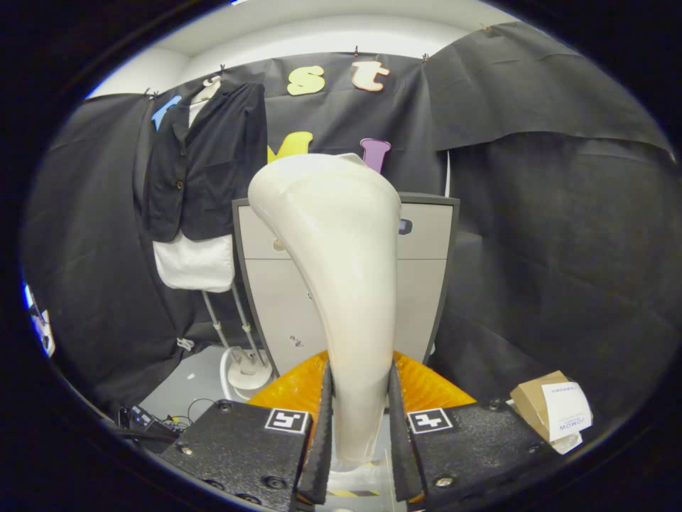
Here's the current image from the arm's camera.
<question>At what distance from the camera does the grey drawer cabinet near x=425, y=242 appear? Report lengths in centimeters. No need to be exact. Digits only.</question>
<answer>52</answer>
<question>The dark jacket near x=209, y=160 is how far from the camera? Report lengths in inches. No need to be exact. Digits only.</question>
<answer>21</answer>
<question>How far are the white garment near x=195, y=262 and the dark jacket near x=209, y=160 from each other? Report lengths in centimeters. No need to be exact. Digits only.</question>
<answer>33</answer>
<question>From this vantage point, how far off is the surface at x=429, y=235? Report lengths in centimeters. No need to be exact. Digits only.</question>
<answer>52</answer>
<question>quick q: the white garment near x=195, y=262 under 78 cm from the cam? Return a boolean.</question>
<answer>True</answer>
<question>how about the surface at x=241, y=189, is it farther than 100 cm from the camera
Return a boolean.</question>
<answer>False</answer>
